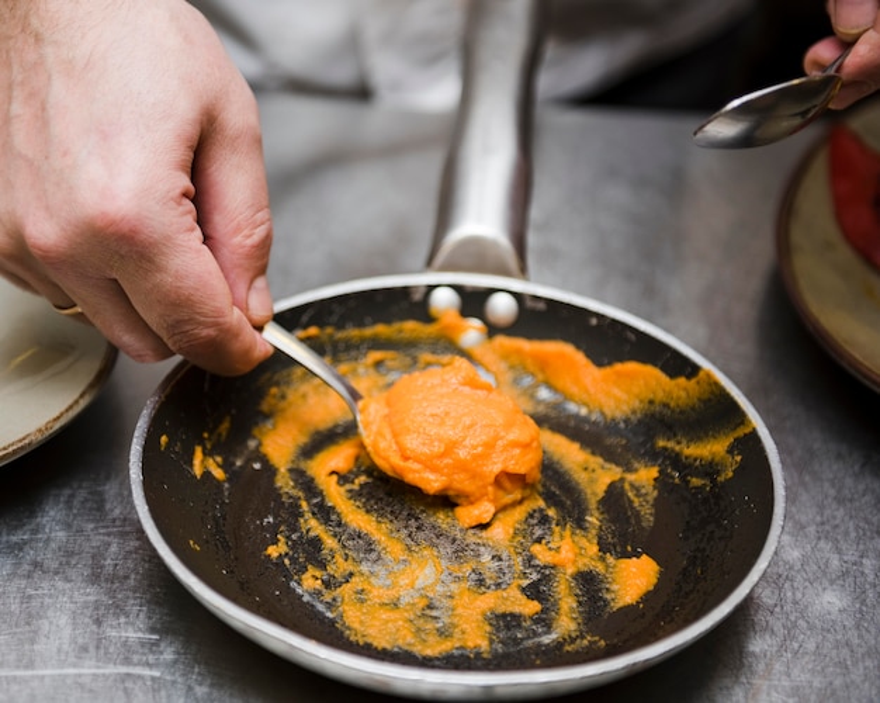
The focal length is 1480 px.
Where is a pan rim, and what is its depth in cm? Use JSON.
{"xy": [456, 676], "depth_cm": 40.6}
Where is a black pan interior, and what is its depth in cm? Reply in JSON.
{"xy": [255, 501], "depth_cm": 50.4}
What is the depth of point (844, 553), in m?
0.504
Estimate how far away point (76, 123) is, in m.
0.452
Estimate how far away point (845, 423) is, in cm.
56.0
